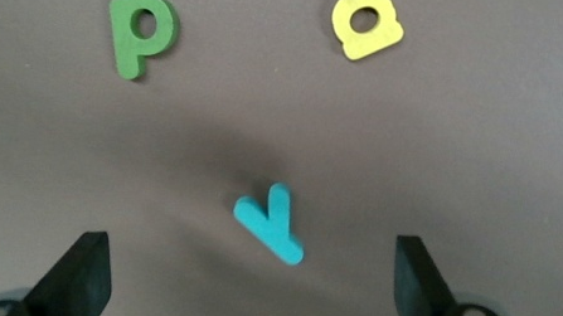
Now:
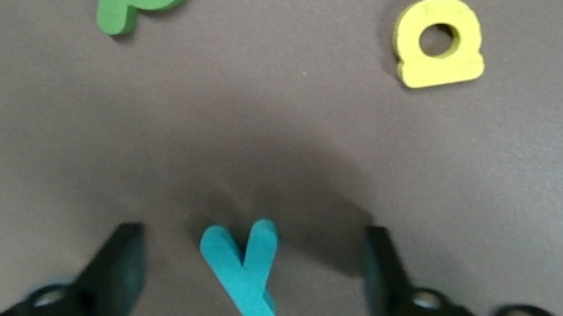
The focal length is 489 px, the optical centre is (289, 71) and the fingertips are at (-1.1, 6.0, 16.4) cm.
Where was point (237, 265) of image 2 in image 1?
[263, 220]
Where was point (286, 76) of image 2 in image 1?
[263, 75]
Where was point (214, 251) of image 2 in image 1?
[245, 214]
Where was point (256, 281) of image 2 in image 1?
[280, 228]
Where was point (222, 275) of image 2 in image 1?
[254, 230]
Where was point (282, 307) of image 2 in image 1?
[308, 243]
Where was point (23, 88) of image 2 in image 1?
[79, 133]
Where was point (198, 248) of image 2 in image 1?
[233, 216]
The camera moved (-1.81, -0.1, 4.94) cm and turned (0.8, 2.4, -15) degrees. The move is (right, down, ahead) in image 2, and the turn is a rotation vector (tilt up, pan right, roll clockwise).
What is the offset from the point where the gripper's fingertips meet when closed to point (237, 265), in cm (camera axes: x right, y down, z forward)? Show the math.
Same point in image 1: (263, 220)
Lens distortion: small
Corrected for the turn = (263, 220) rotated by (-0.8, -2.4, 15) degrees = (204, 214)
Disparity in y = 214 - 265 = -51 px
Pixels from centre = 214 - 71 = 143 px
Depth = (focal length * move down - pixels from centre * move ahead) / disparity = (489 * (-0.1) - 143 * 4.94) / (-51) = (-48.9 - 706.42) / (-51) = -755.32 / (-51) = 14.8 cm
Right of the camera = (x - centre x) * depth / focal length = (237 - 289) * 14.8 / 489 = -1.6 cm
Down from the camera = (y - centre y) * depth / focal length = (265 - 71) * 14.8 / 489 = 5.9 cm
Offset = (right, down, depth) - fingertips = (-1.6, 5.9, 14.8) - (-1.1, 6.0, 16.4) = (-0.5, -0.1, -1.6) cm
If I closed now, would that point be between the fingertips? yes
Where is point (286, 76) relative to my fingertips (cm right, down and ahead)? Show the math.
Same point in image 1: (263, 75)
Lens distortion: small
Corrected for the turn = (263, 75) rotated by (-0.8, -2.4, 15) degrees = (242, 72)
Disparity in x = 242 - 286 = -44 px
Pixels from centre = 242 - 289 = -47 px
Depth = (focal length * move right - pixels from centre * move ahead) / disparity = (489 * (-1.81) - (-47) * 4.94) / (-44) = (-885.09 - (-232.18)) / (-44) = -652.91 / (-44) = 14.8 cm
Right of the camera = (x - centre x) * depth / focal length = (286 - 289) * 14.8 / 489 = -0.1 cm
Down from the camera = (y - centre y) * depth / focal length = (76 - 71) * 14.8 / 489 = 0.2 cm
Offset = (right, down, depth) - fingertips = (-0.1, 0.2, 14.8) - (-1.1, 6.0, 16.4) = (1.0, -5.8, -1.6) cm
If I closed now, would that point be between the fingertips? no
